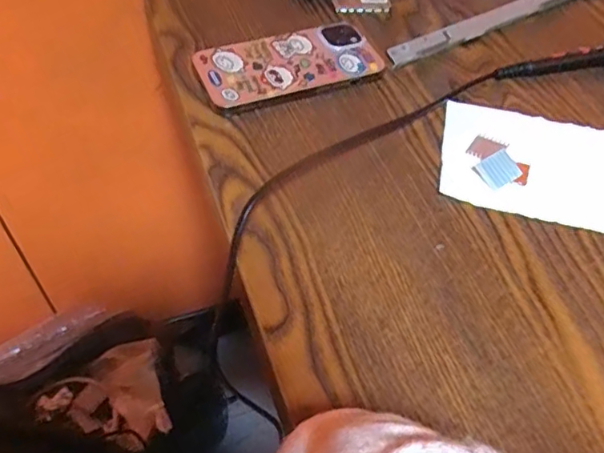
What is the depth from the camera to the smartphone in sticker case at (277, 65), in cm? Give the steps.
Edge pixels: (201, 83), (373, 47)
Actual size across the view ≈ 13.3 cm
Apparent size = √((373 - 201)² + (83 - 47)²) = 176 px
Focal length ≈ 550 px
Distance = focal length × actual size / apparent size = 550 × 13.3 / 176 = 41.6 cm
